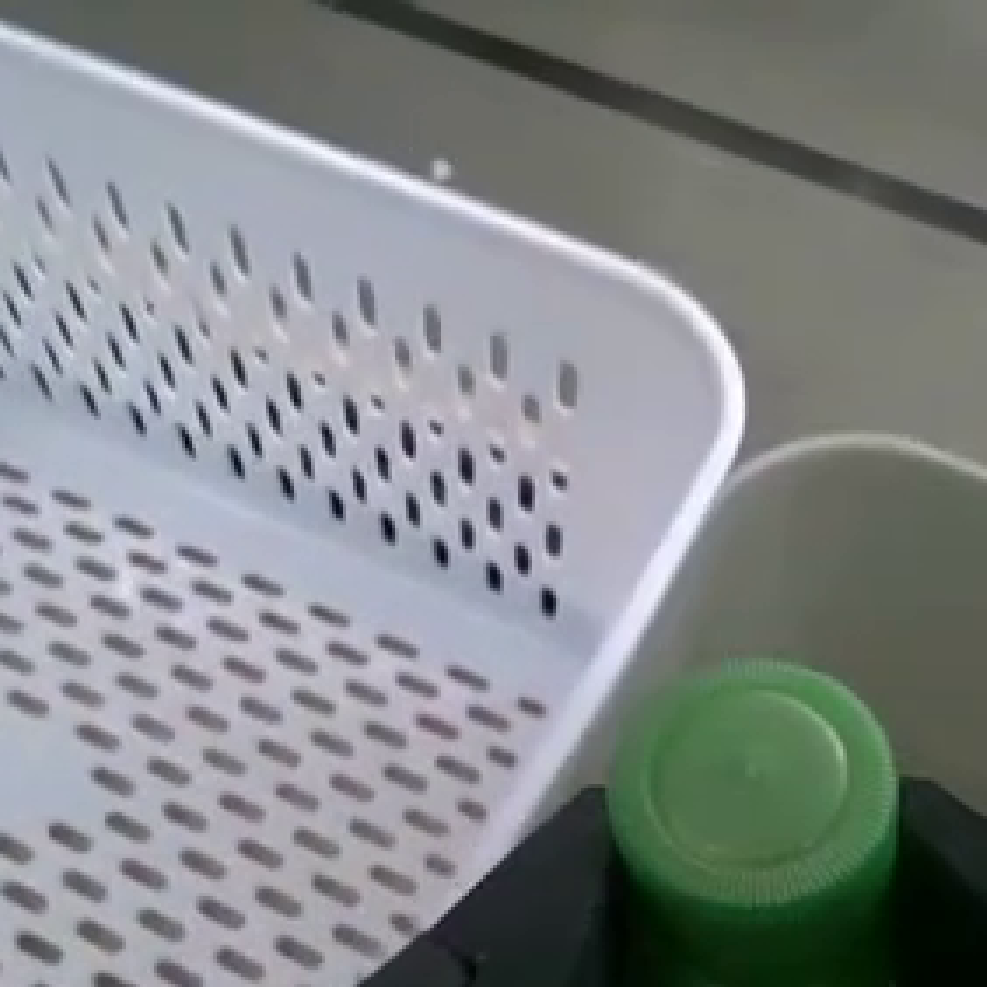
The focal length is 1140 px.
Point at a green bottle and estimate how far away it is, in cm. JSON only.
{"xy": [757, 789], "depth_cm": 8.7}
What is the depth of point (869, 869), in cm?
8.5
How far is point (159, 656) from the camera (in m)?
0.201
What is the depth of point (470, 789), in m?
0.191
